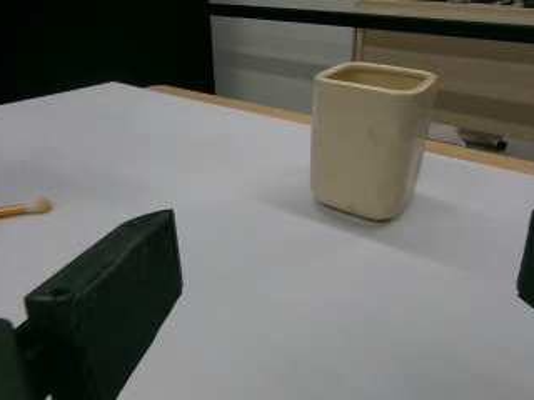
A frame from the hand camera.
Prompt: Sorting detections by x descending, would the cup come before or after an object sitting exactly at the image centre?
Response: Before

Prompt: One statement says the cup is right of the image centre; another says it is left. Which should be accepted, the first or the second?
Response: The first

